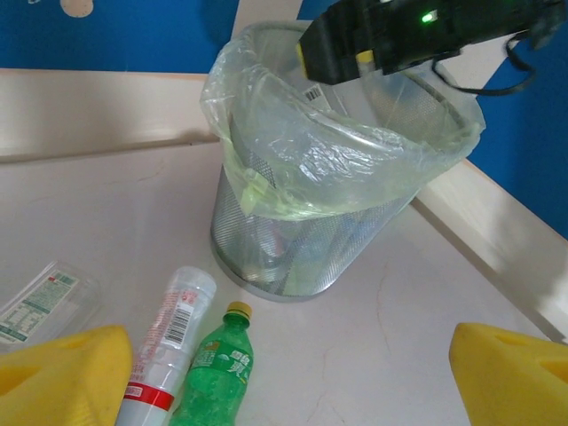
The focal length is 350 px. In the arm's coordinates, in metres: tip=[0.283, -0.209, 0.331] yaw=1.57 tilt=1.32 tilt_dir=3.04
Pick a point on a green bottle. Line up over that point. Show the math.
Green bottle: pixel (217, 368)
Spot straight below the gripper: below the picture
Gap right in the picture ~ 0.016 m
Gap up in the picture ~ 0.104 m
Picture right, in the arm's axes = (cos(yaw), sin(yaw)) = (cos(1.57), sin(1.57)) = (0.001, 1.000)
Picture up, in the arm's axes = (-sin(yaw), cos(yaw)) = (-1.000, 0.001)
Move = gap right * picture right + gap up * picture up = 0.016 * (0.001, 1.000) + 0.104 * (-1.000, 0.001) = (-0.104, 0.016) m
Target = tip + move = (0.283, -0.209) + (-0.104, 0.016) = (0.179, -0.193) m
Length of the move = sqrt((-0.104)**2 + 0.016**2) = 0.105 m
Lined up to begin with (within 0.02 m)? 0.105 >= 0.02, so no
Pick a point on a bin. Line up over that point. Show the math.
Bin: pixel (293, 257)
Spot straight below the gripper: below the picture
Gap right in the picture ~ 0.077 m
Gap up in the picture ~ 0.221 m
Picture right, in the arm's axes = (cos(yaw), sin(yaw)) = (cos(1.57), sin(1.57)) = (0.001, 1.000)
Picture up, in the arm's axes = (-sin(yaw), cos(yaw)) = (-1.000, 0.001)
Move = gap right * picture right + gap up * picture up = 0.077 * (0.001, 1.000) + 0.221 * (-1.000, 0.001) = (-0.221, 0.077) m
Target = tip + move = (0.283, -0.209) + (-0.221, 0.077) = (0.062, -0.132) m
Length of the move = sqrt((-0.221)**2 + 0.077**2) = 0.234 m
Lined up to begin with (within 0.02 m)? 0.234 >= 0.02, so no
